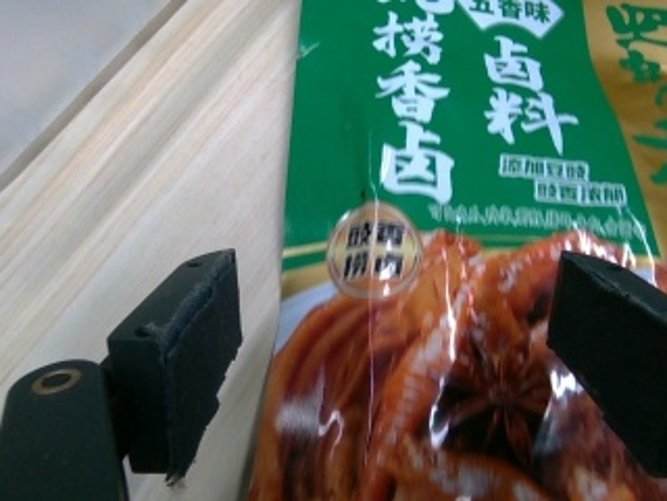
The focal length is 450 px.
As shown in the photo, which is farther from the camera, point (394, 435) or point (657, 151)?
point (657, 151)

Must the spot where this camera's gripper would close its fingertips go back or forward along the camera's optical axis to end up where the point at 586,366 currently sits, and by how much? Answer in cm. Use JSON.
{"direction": "back", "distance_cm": 3.1}

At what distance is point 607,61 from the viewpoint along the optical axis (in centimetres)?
15.4

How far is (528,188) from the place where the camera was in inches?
4.96

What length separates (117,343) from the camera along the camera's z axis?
0.215 feet

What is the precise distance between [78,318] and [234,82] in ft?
0.282

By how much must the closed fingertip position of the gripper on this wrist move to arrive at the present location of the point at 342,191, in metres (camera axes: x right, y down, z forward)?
(-0.013, -0.024, 0.014)

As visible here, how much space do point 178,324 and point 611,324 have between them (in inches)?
2.83

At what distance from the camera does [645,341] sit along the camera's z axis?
0.069m

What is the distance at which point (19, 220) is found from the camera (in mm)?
128

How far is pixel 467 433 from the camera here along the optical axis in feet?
0.330

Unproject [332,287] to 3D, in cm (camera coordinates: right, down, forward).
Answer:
(0.0, 0.9, 11.5)

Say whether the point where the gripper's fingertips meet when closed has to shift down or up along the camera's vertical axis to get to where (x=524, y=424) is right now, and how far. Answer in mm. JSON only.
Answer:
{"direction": "down", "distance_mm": 32}

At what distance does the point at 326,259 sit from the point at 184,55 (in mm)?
90

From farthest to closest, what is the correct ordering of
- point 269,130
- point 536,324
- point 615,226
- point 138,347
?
point 269,130, point 615,226, point 536,324, point 138,347

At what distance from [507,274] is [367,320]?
0.038 metres

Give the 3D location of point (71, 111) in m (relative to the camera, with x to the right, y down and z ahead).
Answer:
(-0.079, -0.042, 0.140)

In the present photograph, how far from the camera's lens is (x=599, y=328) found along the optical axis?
0.079 meters

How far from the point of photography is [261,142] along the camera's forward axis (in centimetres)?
14.2

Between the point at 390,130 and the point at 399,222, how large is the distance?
0.100 feet

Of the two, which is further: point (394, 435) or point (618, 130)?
point (618, 130)

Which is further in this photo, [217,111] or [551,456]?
[217,111]

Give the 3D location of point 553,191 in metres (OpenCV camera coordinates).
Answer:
(0.063, -0.017, 0.126)

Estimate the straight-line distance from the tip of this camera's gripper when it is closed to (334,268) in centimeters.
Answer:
1.6

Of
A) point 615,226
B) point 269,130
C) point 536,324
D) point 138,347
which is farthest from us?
point 269,130

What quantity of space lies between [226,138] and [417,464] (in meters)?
0.106

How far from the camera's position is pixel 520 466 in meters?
0.099
